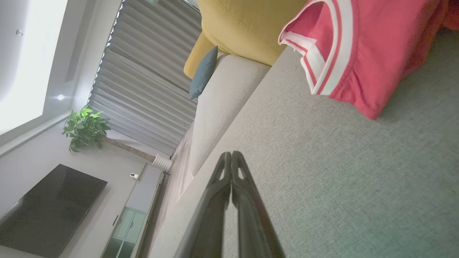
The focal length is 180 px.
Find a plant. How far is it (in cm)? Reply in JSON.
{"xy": [86, 129], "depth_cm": 305.2}
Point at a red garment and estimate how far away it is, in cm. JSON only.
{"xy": [376, 53], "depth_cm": 13.3}
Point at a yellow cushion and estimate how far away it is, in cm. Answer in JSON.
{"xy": [244, 24], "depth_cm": 49.4}
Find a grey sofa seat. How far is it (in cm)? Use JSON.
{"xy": [322, 179], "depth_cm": 16.8}
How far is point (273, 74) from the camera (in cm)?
37.5
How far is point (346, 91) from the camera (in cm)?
15.8
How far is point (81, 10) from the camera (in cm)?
260.4
